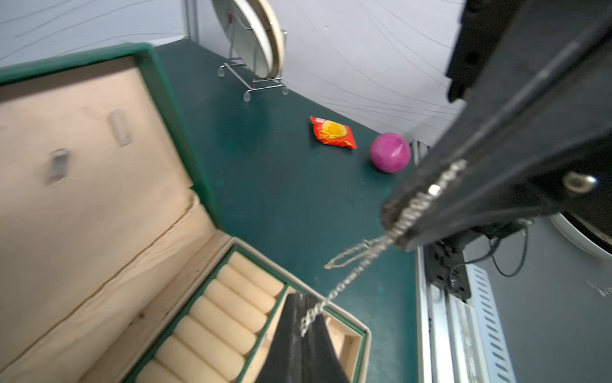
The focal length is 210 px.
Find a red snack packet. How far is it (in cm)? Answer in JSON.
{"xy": [332, 133], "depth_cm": 49.2}
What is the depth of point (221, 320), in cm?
18.4
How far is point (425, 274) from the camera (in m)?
0.34
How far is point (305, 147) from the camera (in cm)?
45.9
